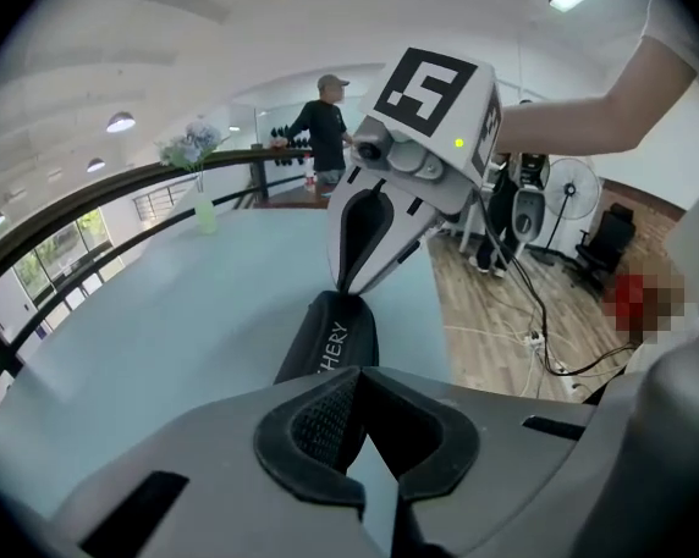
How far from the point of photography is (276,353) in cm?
17.6

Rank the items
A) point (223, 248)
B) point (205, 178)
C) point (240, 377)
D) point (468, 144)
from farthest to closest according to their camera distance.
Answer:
1. point (205, 178)
2. point (223, 248)
3. point (240, 377)
4. point (468, 144)

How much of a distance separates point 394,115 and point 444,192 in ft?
0.195

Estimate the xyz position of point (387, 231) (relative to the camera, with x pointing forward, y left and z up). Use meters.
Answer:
(0.136, -0.029, 0.036)

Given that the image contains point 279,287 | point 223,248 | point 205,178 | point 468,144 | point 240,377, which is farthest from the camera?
point 205,178

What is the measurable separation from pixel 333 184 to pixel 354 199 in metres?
1.242

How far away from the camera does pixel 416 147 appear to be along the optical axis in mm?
102

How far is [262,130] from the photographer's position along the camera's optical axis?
3.157 metres

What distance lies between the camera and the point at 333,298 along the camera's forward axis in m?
0.158

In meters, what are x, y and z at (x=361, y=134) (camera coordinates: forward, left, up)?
(0.106, -0.007, 0.098)

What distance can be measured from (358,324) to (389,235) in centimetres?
7.4

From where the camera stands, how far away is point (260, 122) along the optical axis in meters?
3.044

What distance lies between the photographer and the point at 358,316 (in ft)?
0.490

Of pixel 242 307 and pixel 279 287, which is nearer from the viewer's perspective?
pixel 242 307

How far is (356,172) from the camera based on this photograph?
14.7 centimetres

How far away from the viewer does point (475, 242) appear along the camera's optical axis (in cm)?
209.3

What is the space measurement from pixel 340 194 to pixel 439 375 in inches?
7.47

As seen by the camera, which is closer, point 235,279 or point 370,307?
point 370,307

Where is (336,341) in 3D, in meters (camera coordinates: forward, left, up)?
(0.131, 0.009, -0.046)

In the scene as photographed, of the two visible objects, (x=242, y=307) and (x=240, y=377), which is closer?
(x=240, y=377)

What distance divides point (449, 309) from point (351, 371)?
1346 mm

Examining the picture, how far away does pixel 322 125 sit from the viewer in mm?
1290

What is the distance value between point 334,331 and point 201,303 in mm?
231
